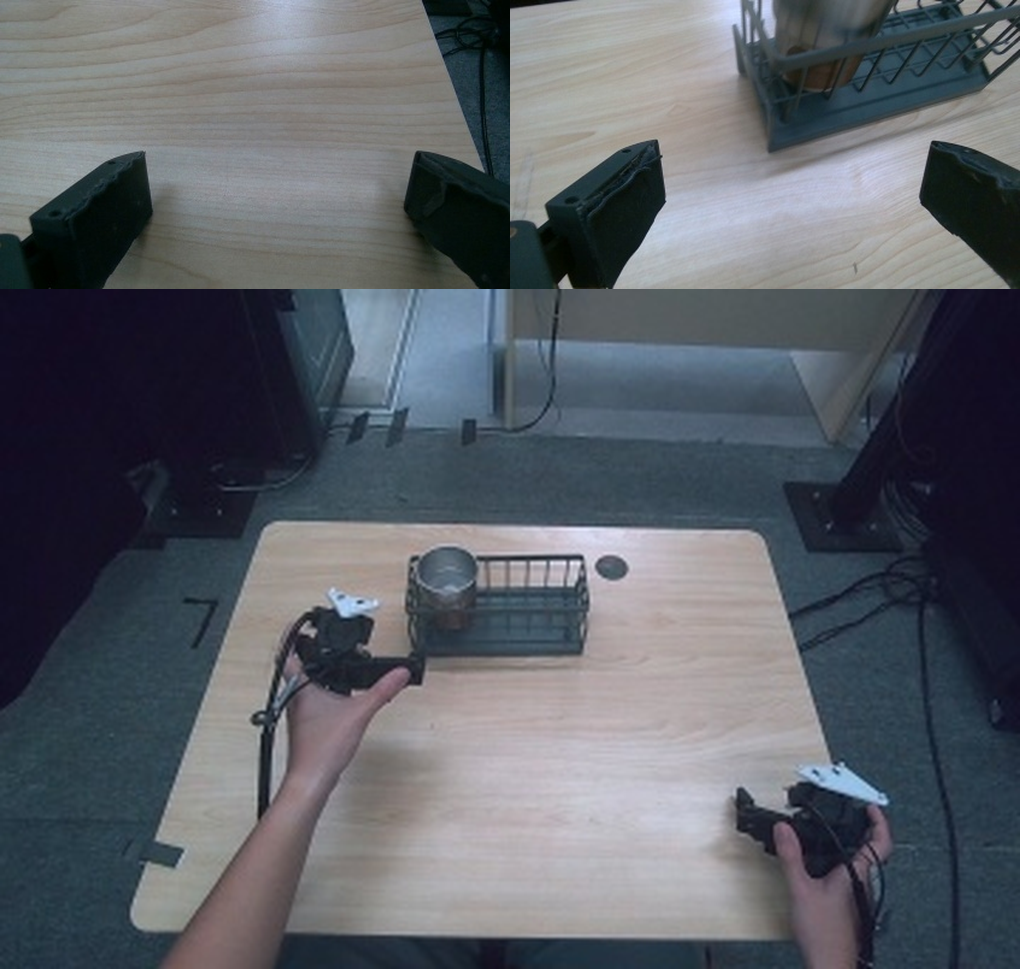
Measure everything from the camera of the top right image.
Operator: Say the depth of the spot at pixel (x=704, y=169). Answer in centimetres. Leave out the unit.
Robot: 21.5
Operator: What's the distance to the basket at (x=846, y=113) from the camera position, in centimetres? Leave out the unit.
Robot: 22.4
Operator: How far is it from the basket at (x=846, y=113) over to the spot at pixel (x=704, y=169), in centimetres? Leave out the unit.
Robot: 13.0
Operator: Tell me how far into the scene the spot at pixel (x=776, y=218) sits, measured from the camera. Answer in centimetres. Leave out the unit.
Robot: 19.8
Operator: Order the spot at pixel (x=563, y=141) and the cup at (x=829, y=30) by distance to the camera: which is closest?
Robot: cup at (x=829, y=30)
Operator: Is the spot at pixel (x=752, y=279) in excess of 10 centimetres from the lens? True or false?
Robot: True
